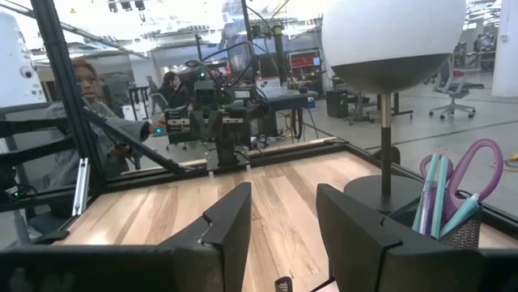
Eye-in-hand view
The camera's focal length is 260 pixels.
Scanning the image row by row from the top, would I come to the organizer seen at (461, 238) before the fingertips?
no

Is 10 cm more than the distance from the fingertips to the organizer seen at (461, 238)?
no

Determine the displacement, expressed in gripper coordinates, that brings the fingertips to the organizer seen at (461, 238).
19.0 cm to the right, 11.9 cm down, 11.5 cm forward

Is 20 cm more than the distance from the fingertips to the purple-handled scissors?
no

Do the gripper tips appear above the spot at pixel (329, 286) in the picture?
yes

